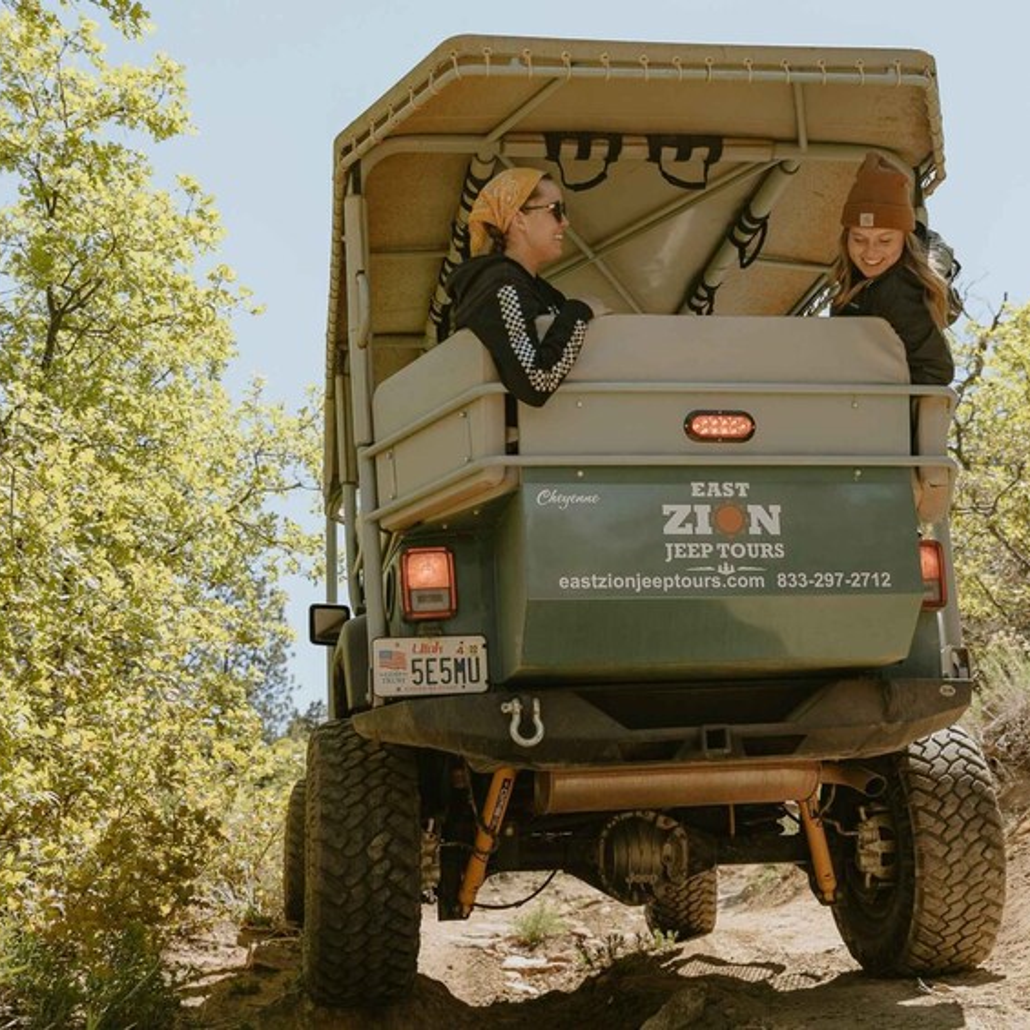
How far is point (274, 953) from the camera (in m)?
7.766
